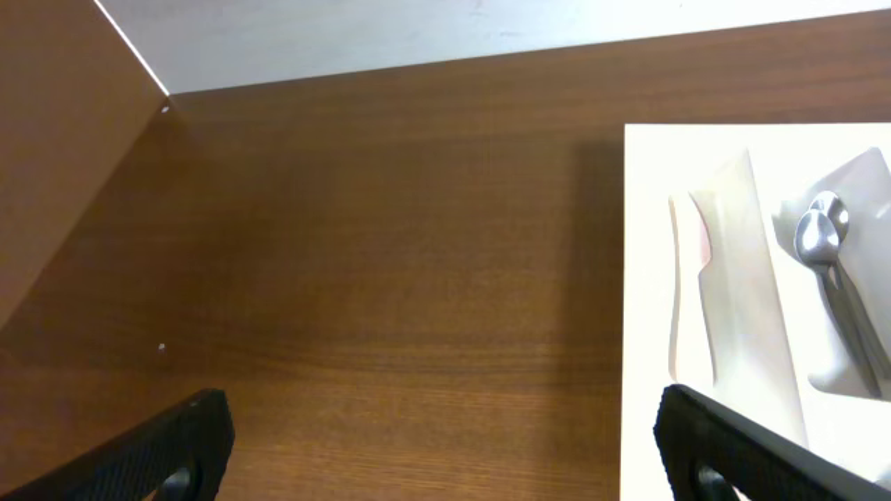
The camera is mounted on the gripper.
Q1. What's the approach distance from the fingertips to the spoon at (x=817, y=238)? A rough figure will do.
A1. Approx. 9 in.

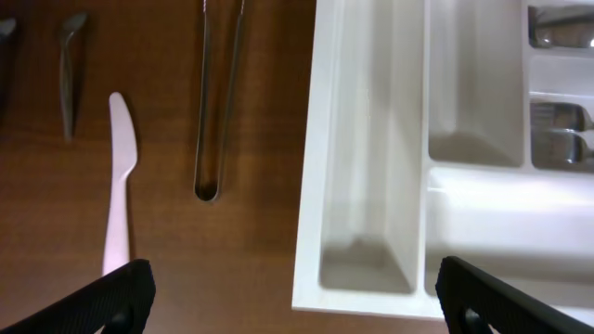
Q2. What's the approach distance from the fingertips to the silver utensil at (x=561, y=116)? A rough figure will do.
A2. Approx. 8 in.

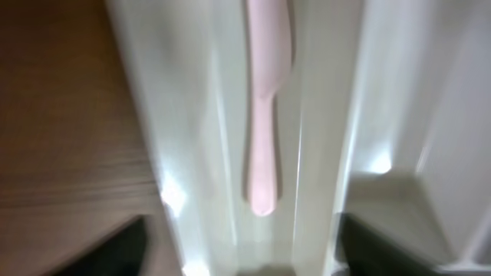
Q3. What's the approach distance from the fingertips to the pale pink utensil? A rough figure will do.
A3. Approx. 3 in.

